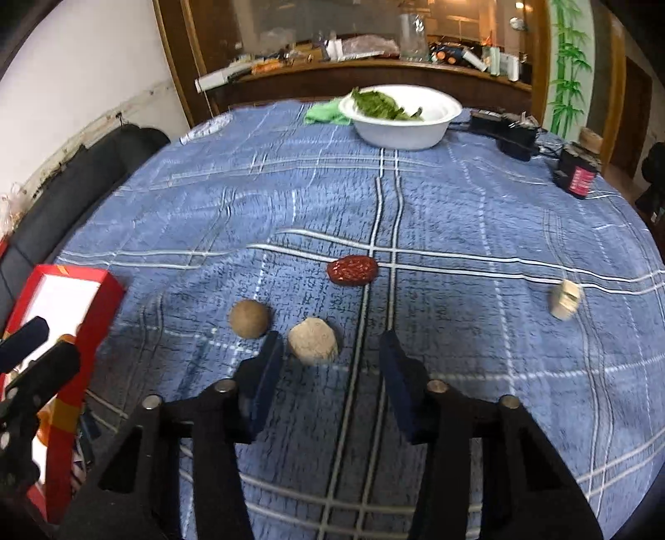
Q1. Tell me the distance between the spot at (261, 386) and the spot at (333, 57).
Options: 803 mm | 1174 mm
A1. 803 mm

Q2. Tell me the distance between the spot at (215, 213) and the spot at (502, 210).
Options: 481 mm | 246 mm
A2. 246 mm

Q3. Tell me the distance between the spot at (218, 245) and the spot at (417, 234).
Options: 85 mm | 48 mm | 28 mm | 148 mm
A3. 148 mm

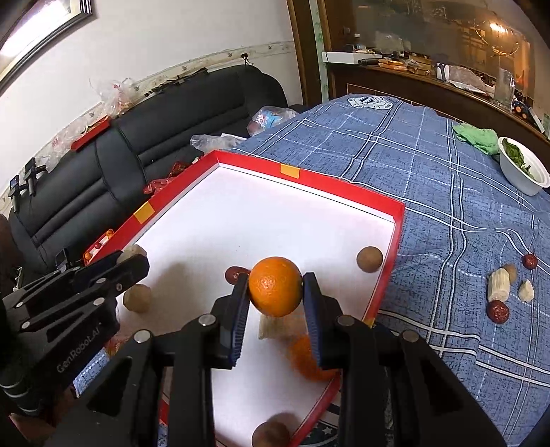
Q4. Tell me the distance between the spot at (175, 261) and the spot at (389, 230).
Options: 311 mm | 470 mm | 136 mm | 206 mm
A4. 206 mm

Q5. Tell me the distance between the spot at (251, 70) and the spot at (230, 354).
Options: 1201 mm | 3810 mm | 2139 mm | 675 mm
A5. 1201 mm

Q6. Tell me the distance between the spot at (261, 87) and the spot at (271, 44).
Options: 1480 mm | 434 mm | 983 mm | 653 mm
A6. 434 mm

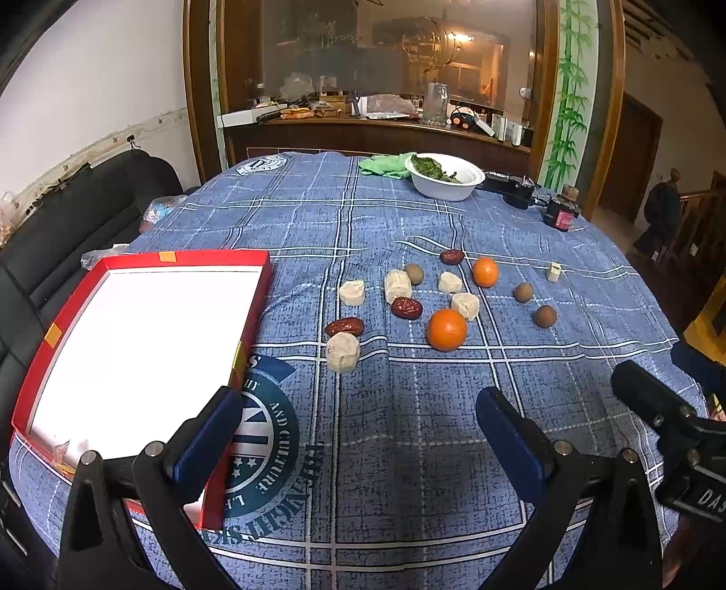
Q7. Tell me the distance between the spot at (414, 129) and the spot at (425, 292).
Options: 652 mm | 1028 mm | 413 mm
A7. 652 mm

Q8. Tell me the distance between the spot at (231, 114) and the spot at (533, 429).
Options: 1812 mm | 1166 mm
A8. 1166 mm

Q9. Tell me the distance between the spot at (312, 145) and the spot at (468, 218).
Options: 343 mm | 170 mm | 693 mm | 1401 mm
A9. 693 mm

